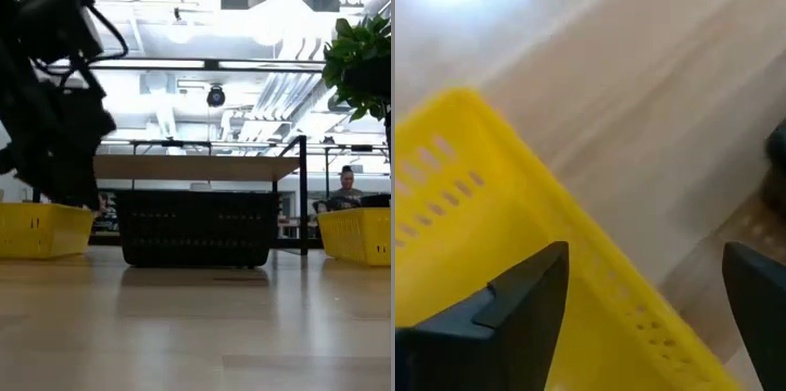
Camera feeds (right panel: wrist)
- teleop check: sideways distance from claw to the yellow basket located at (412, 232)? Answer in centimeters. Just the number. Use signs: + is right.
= -10.2
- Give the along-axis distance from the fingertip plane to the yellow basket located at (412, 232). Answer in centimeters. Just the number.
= 4.4
